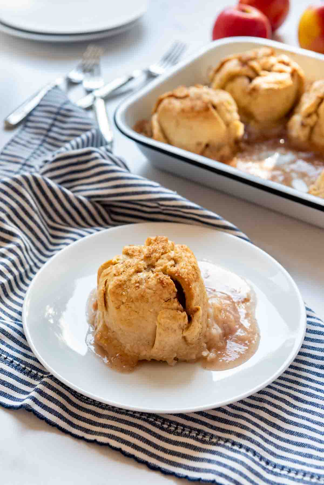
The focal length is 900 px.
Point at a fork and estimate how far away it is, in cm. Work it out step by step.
Pixel: (136, 74)
Opposite edges: (77, 105), (186, 47)
Size in the image = sqrt((186 - 77)^2 + (105 - 47)^2) = 123 px
True size: about 14.4 cm
Depth = focal length * true size / size in the image = 900 * 14.4 / 123 = 105.4 cm
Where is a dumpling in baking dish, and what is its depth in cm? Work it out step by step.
Pixel: (260, 85)
Opposite edges: (213, 68), (298, 99)
Size in the image = sqrt((298 - 213)^2 + (99 - 68)^2) = 90 px
True size: about 9.2 cm
Depth = focal length * true size / size in the image = 900 * 9.2 / 90 = 92.0 cm
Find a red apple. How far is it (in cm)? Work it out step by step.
Pixel: (241, 23)
Opposite edges: (213, 24), (269, 23)
Size in the image = sqrt((269 - 213)^2 + (24 - 23)^2) = 56 px
True size: about 6.5 cm
Depth = focal length * true size / size in the image = 900 * 6.5 / 56 = 104.5 cm
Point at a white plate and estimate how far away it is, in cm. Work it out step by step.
Pixel: (158, 379)
Opposite edges: (22, 317), (304, 327)
Size in the image = sqrt((304 - 22)^2 + (327 - 317)^2) = 282 px
True size: about 21.9 cm
Depth = focal length * true size / size in the image = 900 * 21.9 / 282 = 69.9 cm
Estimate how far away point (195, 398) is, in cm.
65.2
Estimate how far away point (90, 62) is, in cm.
105.1
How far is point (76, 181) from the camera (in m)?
0.852
